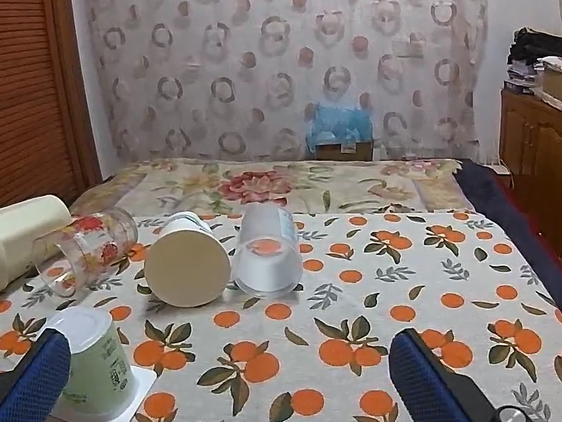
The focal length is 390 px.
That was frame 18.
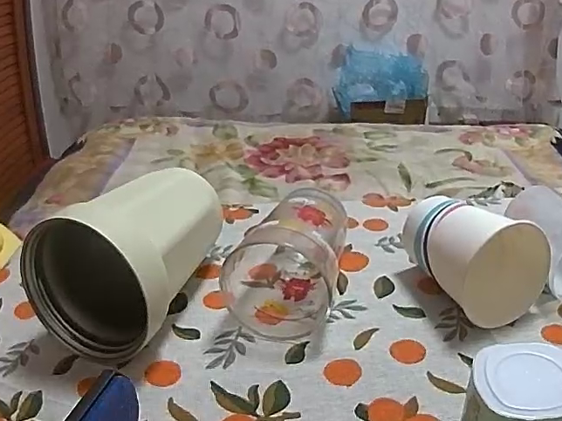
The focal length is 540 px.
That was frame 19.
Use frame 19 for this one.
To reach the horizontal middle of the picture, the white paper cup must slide left.
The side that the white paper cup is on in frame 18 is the left.
